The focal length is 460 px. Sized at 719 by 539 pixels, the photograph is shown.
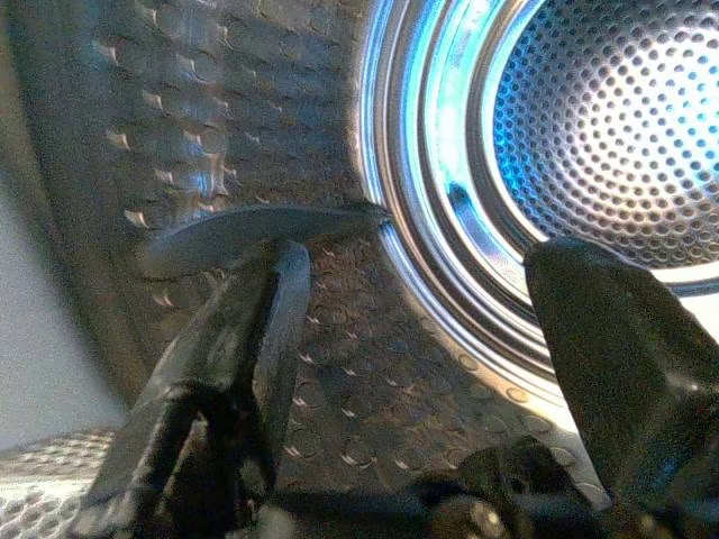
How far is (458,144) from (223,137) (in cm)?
27.5

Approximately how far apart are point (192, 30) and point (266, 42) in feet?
0.29

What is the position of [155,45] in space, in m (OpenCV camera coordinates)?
(-0.142, -0.152, 0.316)

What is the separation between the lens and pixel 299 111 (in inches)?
19.12

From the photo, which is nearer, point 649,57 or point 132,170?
point 132,170

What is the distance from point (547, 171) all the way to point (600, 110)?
0.262 feet

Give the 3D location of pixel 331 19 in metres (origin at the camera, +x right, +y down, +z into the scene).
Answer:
(-0.028, -0.249, 0.462)

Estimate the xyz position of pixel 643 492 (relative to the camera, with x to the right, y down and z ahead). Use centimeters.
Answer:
(4.0, 3.2, 6.4)

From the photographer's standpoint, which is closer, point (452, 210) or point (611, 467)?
point (611, 467)

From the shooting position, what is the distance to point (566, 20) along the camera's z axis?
1.521ft

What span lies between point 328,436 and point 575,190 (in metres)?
0.38

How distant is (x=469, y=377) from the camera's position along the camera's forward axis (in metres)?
0.47

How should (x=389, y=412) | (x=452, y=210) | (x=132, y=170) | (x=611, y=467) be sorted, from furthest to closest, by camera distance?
(x=452, y=210)
(x=389, y=412)
(x=132, y=170)
(x=611, y=467)

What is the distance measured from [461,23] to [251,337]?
52.1 cm

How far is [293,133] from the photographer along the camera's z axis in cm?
48.6

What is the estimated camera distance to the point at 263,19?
0.40m

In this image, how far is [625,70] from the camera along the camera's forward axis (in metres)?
0.46

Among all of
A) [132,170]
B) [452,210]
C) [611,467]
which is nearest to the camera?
[611,467]

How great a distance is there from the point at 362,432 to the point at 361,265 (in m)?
0.19

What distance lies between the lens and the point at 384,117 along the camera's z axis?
530 millimetres

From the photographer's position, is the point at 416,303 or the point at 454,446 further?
the point at 416,303

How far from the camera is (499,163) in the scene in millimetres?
537

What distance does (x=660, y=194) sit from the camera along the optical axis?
474mm
